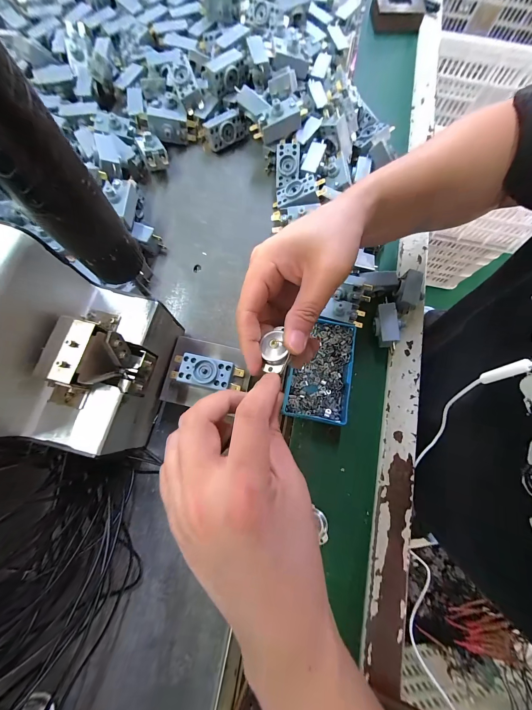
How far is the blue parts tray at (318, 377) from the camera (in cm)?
30.6
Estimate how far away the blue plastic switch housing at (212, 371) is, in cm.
24.7
